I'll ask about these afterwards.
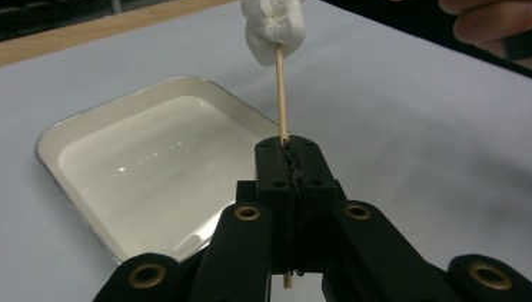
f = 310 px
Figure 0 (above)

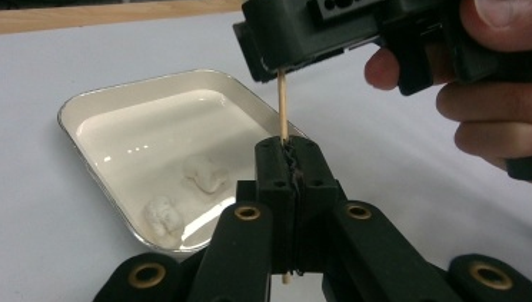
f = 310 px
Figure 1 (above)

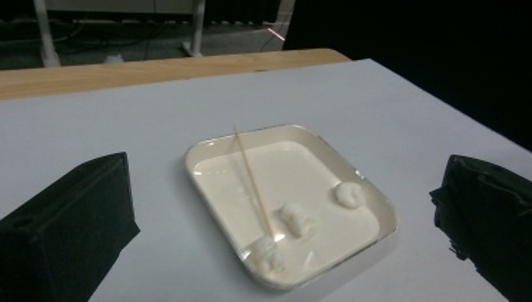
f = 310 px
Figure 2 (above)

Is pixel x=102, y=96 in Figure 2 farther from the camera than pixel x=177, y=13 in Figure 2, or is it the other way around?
Pixel x=177, y=13 in Figure 2
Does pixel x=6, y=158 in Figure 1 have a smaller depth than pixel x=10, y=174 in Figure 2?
Yes
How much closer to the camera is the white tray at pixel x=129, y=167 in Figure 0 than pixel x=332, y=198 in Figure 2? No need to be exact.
3in
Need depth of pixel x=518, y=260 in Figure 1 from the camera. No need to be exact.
About 10in
